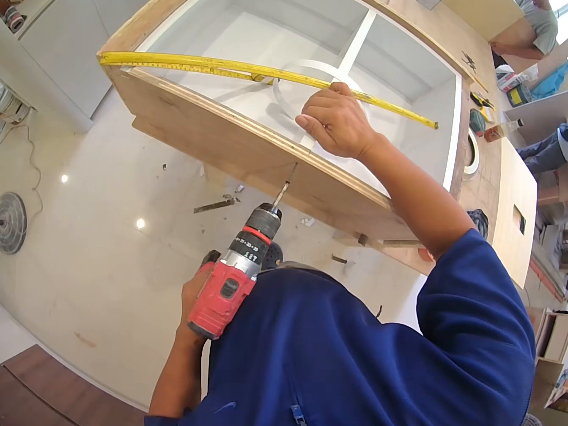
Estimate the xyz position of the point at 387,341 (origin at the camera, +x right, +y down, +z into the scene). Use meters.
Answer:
(0.109, 0.135, 0.234)

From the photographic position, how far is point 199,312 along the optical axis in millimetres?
287

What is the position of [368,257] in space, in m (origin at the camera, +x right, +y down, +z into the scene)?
(0.473, 0.251, 1.388)

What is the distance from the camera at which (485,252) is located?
0.807ft

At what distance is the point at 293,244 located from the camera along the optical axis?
1.422 metres

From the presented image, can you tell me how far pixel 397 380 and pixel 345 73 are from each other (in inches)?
17.79

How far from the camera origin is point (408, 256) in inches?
25.65

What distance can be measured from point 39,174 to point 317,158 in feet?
5.530

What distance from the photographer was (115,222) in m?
1.190

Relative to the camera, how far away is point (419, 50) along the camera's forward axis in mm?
506

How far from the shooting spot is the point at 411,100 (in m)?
0.703

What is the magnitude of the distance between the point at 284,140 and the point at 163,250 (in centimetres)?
110.5

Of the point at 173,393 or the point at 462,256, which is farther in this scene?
the point at 173,393

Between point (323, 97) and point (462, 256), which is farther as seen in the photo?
point (323, 97)

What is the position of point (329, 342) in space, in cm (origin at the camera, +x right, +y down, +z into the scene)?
(4.9, 13.6, 24.6)

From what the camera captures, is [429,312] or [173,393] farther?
[173,393]

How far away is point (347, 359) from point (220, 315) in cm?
15.7

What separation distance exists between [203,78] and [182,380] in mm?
647

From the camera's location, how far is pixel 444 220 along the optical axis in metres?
0.306

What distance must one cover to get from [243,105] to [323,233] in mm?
977

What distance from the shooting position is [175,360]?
0.342 metres
